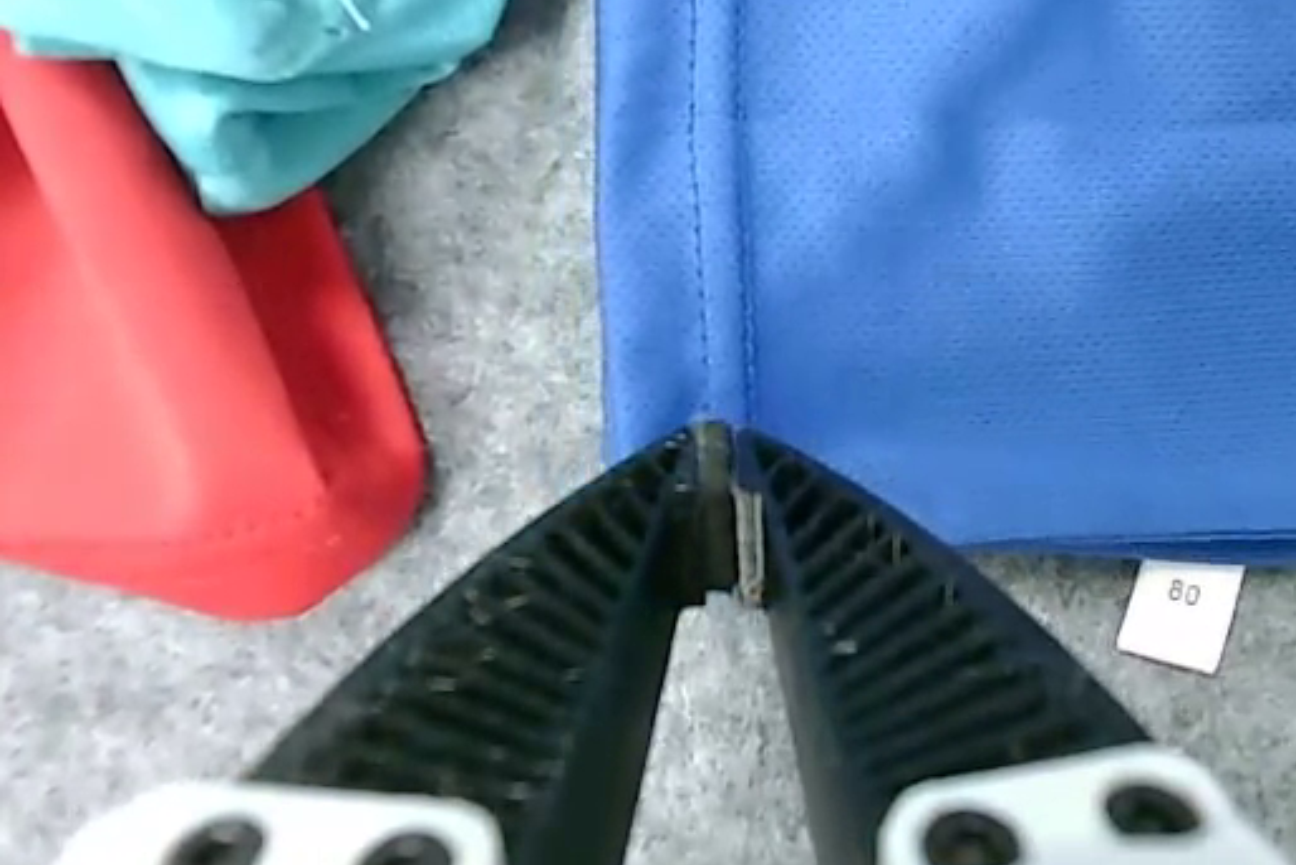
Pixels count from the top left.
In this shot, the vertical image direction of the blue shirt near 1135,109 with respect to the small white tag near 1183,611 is up.
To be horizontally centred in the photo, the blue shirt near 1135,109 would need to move left.
